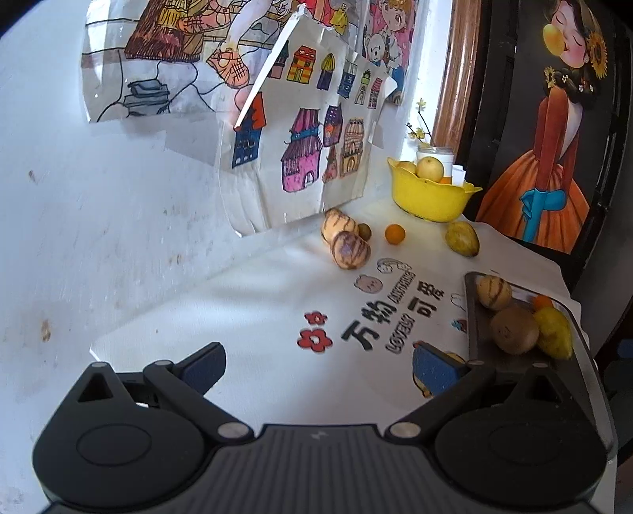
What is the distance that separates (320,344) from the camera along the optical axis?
250 mm

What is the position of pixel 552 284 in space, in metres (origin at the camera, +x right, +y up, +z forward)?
(0.461, -0.020, 0.445)

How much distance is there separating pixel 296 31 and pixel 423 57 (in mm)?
509

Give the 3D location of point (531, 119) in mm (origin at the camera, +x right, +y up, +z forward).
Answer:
(715, 517, 687)

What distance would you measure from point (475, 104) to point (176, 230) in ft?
2.94

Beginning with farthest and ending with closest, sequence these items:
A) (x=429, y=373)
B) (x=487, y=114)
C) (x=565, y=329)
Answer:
(x=487, y=114) > (x=565, y=329) > (x=429, y=373)

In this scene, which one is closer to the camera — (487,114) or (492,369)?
(492,369)

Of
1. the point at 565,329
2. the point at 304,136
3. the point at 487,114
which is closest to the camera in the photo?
the point at 565,329

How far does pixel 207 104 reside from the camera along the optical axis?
0.21 meters

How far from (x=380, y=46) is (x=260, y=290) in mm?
460

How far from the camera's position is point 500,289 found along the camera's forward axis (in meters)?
0.31

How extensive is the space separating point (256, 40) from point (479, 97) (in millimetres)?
791

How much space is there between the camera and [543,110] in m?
0.66

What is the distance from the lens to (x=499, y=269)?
45.3cm

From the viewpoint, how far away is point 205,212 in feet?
0.88

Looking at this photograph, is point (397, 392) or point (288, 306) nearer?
point (397, 392)

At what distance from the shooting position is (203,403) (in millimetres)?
68

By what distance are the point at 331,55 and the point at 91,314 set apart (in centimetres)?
38.5

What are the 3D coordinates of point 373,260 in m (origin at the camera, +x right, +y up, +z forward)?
(0.076, 0.019, 0.404)

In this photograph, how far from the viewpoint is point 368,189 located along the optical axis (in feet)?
1.90

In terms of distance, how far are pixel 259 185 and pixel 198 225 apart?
3.21 inches

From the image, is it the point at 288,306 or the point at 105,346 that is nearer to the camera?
the point at 105,346

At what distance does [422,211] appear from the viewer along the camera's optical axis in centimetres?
56.7
